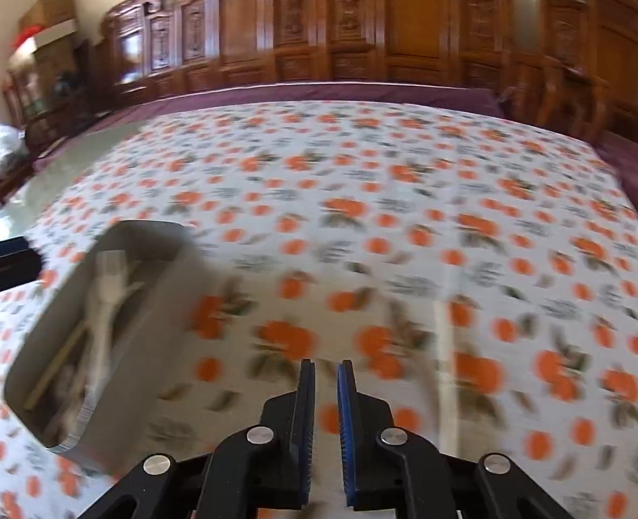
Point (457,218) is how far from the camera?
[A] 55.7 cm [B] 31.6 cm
[B] 31.6 cm
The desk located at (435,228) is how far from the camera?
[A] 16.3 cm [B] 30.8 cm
[B] 30.8 cm
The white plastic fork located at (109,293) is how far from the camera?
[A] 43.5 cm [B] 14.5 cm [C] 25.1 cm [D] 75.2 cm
[C] 25.1 cm
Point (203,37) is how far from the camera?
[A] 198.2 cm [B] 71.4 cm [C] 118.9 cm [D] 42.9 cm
[C] 118.9 cm
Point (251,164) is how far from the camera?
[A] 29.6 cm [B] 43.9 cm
[B] 43.9 cm
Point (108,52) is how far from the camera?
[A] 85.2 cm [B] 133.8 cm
[B] 133.8 cm
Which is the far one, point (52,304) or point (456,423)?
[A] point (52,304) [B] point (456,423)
[A] point (52,304)
